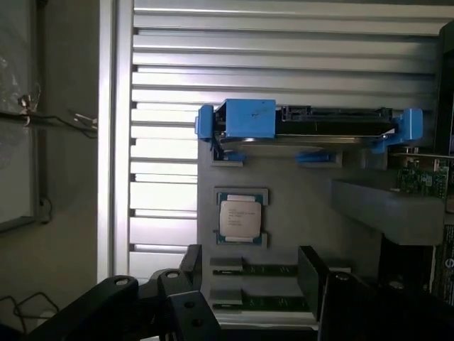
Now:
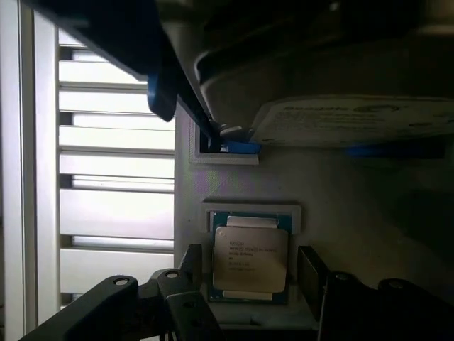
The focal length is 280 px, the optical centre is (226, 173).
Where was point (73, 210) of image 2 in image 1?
[138, 194]
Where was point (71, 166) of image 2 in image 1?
[137, 168]
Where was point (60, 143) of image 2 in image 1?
[131, 156]
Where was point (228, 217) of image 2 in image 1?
[228, 195]
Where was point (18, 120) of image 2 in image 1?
[107, 142]
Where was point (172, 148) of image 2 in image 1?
[196, 157]
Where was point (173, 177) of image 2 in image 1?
[196, 175]
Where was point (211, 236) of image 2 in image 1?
[218, 207]
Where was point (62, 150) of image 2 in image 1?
[132, 160]
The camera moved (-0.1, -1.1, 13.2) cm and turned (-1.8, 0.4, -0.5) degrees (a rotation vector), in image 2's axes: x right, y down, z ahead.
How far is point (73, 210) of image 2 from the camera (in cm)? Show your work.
Match in image 1: (138, 194)
Lens distortion: small
Corrected for the turn = (138, 194) rotated by (1.8, -0.4, 0.5) degrees = (136, 184)
Shift in x = 136 − 73 = 63 px
Pixels from centre = 136 − 226 = -90 px
Depth = (focal length × move right − pixels from centre × move ahead) ÷ shift = (280 × (-0.1) − (-90) × 13.2) ÷ 63 = (-28 − (-1188)) ÷ 63 = 1160 ÷ 63 = 18.4 cm
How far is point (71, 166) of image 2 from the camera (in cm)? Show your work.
Match in image 1: (137, 168)
Lens distortion: small
Corrected for the turn = (137, 168) rotated by (1.8, -0.4, 0.5) degrees = (135, 158)
Shift in x = 135 − 71 = 64 px
Pixels from centre = 135 − 226 = -91 px
Depth = (focal length × move right − pixels from centre × move ahead) ÷ shift = (280 × (-0.1) − (-91) × 13.2) ÷ 64 = (-28 − (-1201.2)) ÷ 64 = 1173.2 ÷ 64 = 18.3 cm
